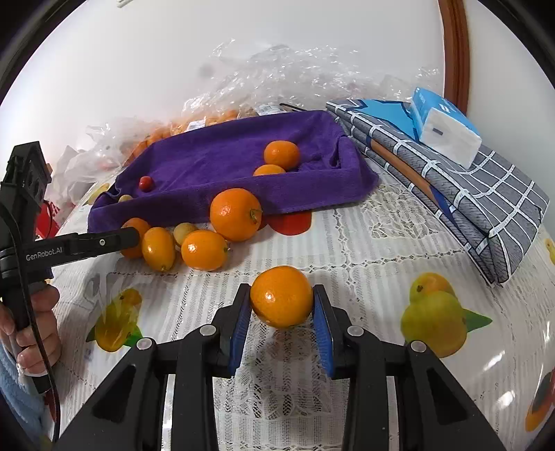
Give your best guess for how wide the small orange is. I need it in centimetres. Reply in plain English.
Answer: 3.2 cm or so.
Which has the lower depth value, the fruit-print tablecloth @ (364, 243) or the small orange? Reply in plain English.
Answer: The small orange is nearer the lens.
I need the actual distance from the fruit-print tablecloth to the small orange @ (281, 297), not the on-screen one. I need it in centimetres. Reply in plain English.
Answer: approx 9.1 cm
